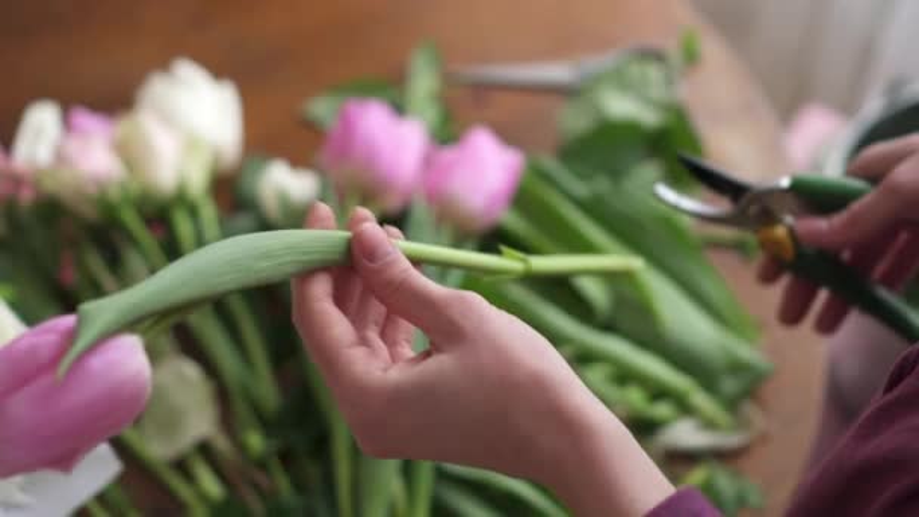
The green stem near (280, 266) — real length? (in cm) 20.8 centimetres.
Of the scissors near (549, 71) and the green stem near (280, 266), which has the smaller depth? The green stem.
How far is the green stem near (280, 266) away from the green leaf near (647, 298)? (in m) 0.323 metres.
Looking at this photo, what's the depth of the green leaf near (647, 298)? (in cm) 84.0 centimetres.
